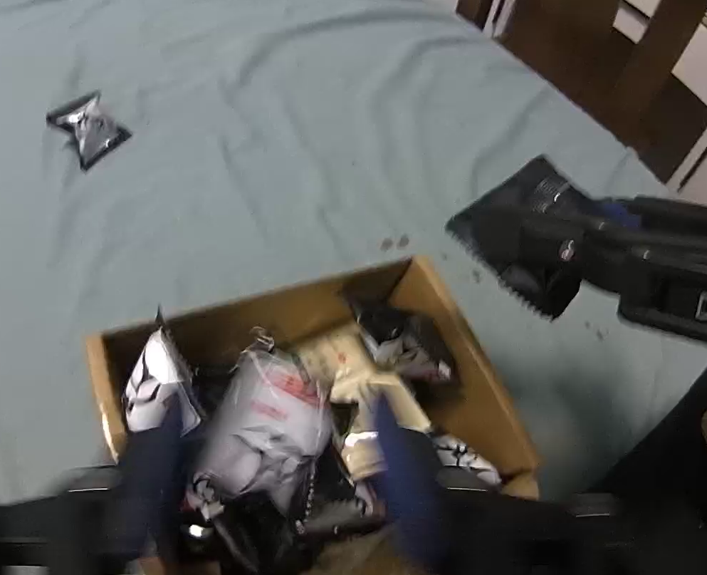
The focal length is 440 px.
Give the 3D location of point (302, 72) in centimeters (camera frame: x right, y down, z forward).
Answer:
(-4.9, -23.3, 43.5)

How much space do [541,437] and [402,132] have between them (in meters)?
0.30

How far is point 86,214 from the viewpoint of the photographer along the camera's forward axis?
0.902 ft

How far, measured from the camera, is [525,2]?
0.62 m

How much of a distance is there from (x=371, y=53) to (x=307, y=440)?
1.564 feet

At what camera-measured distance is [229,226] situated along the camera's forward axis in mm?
303

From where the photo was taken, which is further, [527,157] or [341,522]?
[527,157]

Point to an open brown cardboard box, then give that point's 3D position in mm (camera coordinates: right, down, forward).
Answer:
[482, 362], at (66, 37, 214)

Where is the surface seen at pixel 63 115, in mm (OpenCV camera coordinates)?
(-232, -143, 282)

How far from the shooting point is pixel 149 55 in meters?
0.40

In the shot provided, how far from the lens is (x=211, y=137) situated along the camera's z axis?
34.8 centimetres

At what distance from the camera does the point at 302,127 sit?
1.252 feet

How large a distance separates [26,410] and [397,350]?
0.21 metres

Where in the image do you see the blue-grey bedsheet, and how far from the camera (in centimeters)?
(213,78), 39.5 centimeters

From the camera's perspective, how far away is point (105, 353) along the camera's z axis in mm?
158

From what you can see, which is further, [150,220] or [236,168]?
[236,168]

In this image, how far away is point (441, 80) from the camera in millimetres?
491

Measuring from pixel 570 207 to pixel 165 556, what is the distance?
0.21 metres

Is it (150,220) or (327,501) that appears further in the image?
(150,220)
